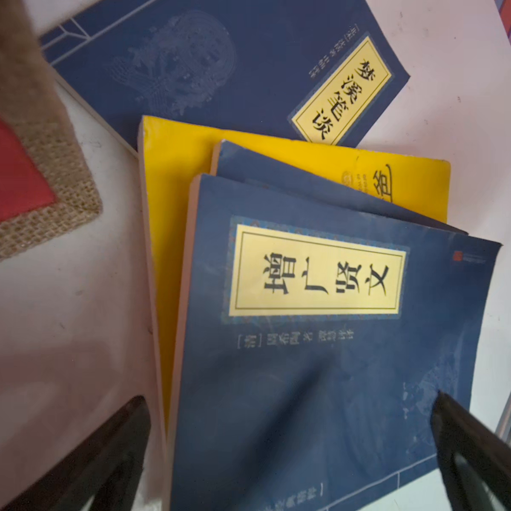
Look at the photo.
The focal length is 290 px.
Input: which direction in depth does the yellow book at (406, 179) travel to get to the navy book at (333, 304): farther from the camera or closer to it?
Output: closer
Input: Is the navy book misaligned with the gripper's pointing axis by more than 0.99 centimetres?
Output: yes
Input: Is the yellow title label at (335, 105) at a distance of at most 6.9 centimetres from the gripper's fingertips, in a straight line?
Output: no
Input: For the navy book at (333, 304) to reach the yellow book at (406, 179), which vertical direction in the image does it need to move?
Output: up
Input: In the frame, is the yellow book at (406, 179) left or right of the gripper jaws?
Output: right
